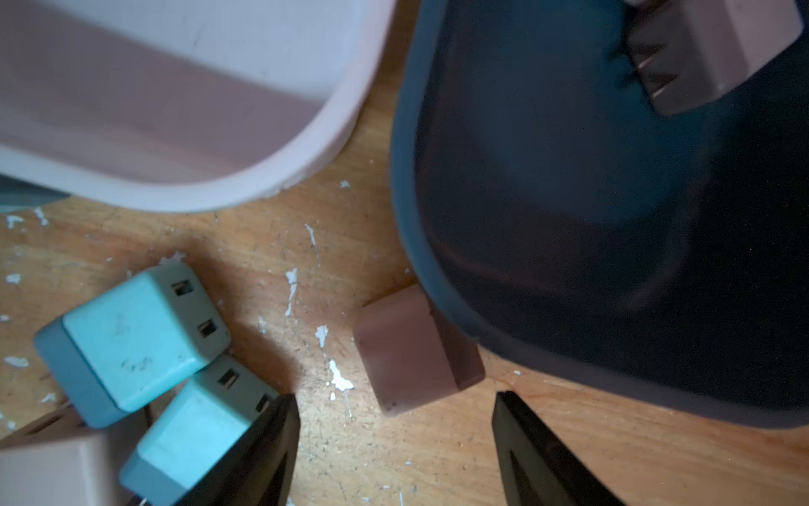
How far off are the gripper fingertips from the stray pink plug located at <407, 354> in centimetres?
About 1.9 centimetres.
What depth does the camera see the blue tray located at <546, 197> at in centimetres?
It's about 13.6 centimetres away.
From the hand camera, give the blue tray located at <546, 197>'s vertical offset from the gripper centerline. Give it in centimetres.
That's 4.7 centimetres up, gripper frame.
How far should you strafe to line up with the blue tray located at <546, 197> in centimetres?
About 7.1 centimetres to the right.
